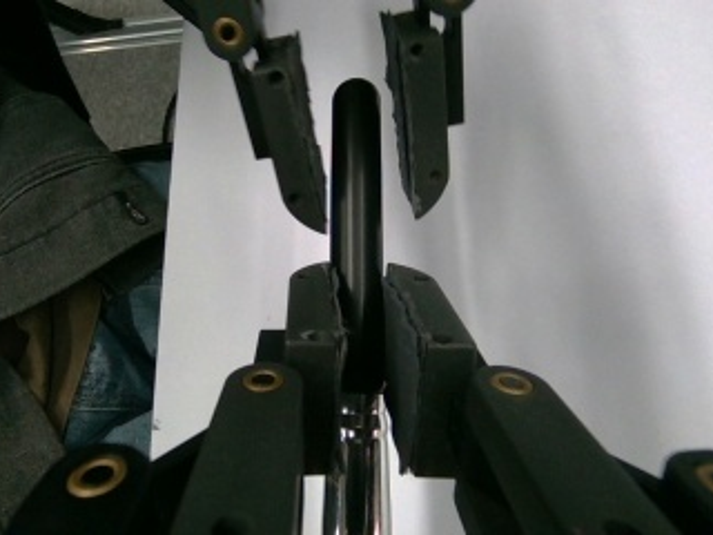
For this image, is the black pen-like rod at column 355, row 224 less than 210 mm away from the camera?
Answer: yep
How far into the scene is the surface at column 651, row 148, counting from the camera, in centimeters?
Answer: It's about 20.8 cm away.
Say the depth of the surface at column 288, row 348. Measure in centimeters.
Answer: 6.8 cm from the camera.
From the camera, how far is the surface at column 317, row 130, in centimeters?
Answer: Looks like 22.0 cm.
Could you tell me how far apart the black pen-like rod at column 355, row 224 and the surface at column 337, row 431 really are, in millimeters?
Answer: Close to 39 mm.
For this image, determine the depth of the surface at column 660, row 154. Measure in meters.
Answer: The surface at column 660, row 154 sits about 0.206 m away.
